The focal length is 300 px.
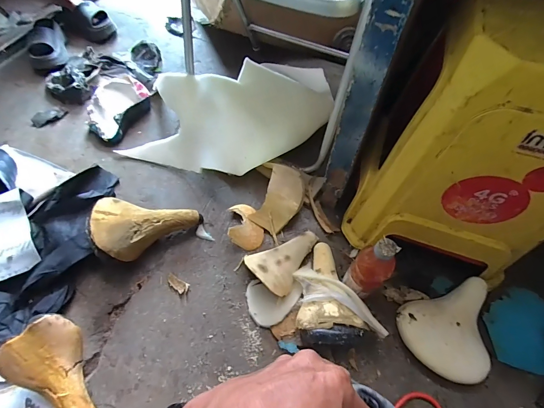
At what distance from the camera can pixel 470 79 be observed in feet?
1.25

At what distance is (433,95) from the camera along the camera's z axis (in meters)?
0.44

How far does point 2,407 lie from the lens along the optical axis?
1.797ft

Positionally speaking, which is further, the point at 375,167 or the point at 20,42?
the point at 20,42

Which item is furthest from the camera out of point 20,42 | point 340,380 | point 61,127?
point 20,42

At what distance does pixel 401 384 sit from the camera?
1.949 ft

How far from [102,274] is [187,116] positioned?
43.5 centimetres

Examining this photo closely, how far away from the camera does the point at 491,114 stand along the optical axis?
15.39 inches

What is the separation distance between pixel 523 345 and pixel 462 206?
0.36 m

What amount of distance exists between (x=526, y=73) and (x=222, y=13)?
88.9 cm

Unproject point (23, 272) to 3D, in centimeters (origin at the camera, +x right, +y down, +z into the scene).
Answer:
(-54.1, 15.0, 65.7)

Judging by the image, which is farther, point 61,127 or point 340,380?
point 61,127

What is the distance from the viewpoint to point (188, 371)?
23.61 inches

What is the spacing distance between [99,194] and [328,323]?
603mm

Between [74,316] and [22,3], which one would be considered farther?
[22,3]

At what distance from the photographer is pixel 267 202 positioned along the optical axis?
72.8cm

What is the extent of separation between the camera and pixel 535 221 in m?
0.51

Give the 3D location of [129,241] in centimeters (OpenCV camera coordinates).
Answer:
(-31.1, 8.3, 65.9)

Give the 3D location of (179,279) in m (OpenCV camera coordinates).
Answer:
(-0.211, 0.173, 0.687)

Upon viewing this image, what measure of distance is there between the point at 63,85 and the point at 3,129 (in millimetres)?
228

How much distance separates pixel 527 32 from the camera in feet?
1.22

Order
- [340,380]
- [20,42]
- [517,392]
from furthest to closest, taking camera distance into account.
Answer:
[20,42]
[517,392]
[340,380]

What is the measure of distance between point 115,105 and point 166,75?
0.23 metres
